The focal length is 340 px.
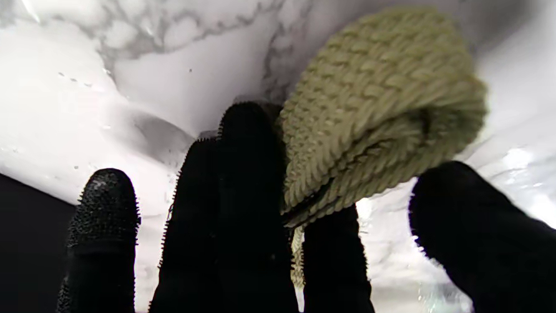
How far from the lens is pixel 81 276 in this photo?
0.293ft

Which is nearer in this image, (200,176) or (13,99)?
(200,176)

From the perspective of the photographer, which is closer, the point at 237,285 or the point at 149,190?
the point at 237,285

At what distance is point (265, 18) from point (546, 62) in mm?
92

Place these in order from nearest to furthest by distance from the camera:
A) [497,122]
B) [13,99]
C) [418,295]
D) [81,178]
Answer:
1. [13,99]
2. [497,122]
3. [81,178]
4. [418,295]

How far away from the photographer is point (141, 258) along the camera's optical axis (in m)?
0.287

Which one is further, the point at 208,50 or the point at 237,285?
the point at 208,50

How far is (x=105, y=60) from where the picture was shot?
10.4 centimetres

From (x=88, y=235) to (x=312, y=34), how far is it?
8.7cm

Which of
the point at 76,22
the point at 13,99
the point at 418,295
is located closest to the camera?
the point at 76,22

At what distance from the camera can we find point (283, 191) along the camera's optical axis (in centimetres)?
9.1

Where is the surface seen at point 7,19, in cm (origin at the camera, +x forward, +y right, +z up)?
(8.9, -7.6, 3.8)

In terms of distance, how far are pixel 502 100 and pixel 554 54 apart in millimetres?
22

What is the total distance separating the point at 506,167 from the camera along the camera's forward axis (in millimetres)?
172

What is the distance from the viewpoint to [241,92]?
0.119 m

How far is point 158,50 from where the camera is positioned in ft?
0.334

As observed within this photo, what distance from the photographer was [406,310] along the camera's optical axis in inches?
21.95

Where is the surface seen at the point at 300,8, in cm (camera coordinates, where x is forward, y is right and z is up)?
(9.4, 0.6, 4.0)

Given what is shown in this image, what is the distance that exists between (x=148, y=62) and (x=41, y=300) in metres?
0.138

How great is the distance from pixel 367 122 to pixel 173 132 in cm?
8.7

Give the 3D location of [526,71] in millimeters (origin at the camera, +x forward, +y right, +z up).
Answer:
(119, 81, 28)

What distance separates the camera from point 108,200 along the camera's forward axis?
3.83 inches

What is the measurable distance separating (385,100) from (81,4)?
8.2 centimetres
